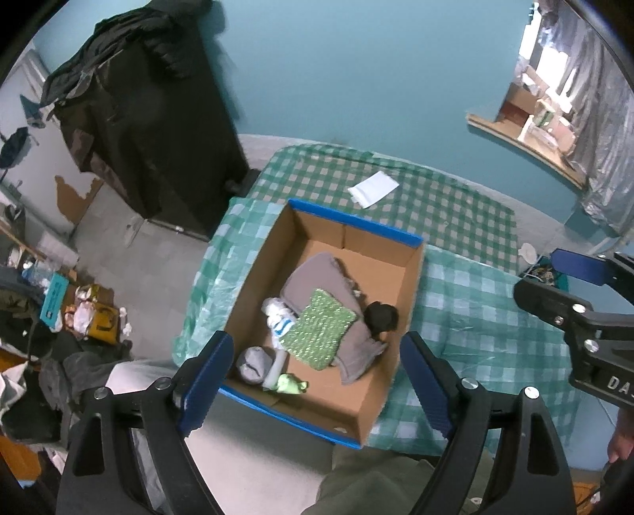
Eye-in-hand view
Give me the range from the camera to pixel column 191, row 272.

124.5 cm

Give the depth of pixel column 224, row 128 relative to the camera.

94.3 cm

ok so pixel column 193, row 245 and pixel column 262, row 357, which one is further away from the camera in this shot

pixel column 193, row 245

